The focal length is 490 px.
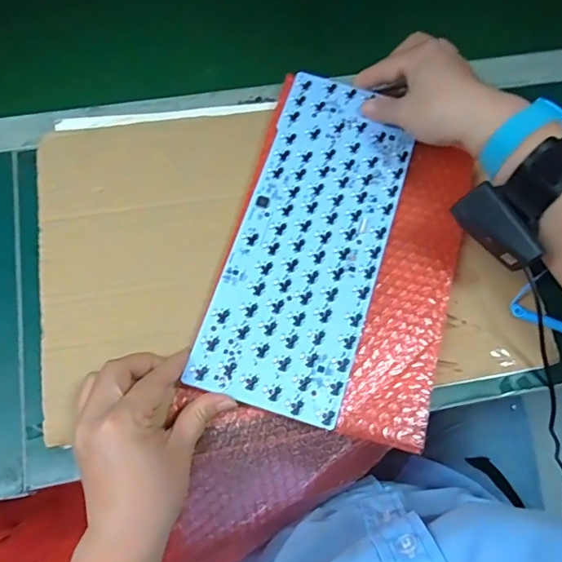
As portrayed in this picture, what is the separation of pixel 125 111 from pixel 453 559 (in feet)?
1.49

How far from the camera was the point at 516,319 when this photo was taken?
0.41m

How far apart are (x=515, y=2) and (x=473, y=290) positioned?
35.80 inches

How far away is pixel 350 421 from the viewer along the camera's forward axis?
357 millimetres

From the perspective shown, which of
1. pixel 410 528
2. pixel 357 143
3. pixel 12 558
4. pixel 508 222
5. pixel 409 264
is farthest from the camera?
pixel 12 558

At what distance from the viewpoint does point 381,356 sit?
37.8cm

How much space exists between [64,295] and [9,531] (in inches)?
24.21

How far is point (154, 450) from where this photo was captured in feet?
1.03

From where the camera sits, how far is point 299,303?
39.1cm

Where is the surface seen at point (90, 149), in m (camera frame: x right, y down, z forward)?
(-0.172, -0.118, 0.461)

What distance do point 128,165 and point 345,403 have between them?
289mm

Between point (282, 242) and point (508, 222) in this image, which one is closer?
point (508, 222)

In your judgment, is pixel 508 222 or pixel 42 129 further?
pixel 42 129

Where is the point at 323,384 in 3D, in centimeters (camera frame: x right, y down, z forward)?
(3.2, 7.9, 36.6)

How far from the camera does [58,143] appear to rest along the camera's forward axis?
46.1 centimetres

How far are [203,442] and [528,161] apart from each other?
1.017 feet

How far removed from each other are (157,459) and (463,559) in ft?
0.62

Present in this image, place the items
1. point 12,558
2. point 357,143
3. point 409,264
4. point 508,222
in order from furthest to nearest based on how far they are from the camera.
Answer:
point 12,558, point 357,143, point 409,264, point 508,222

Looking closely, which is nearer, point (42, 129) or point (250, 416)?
point (250, 416)

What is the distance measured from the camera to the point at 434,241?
1.376ft

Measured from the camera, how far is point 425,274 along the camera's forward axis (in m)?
0.41

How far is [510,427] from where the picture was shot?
1.945 feet

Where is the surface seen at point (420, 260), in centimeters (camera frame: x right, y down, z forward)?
(11.6, -1.6, 41.0)
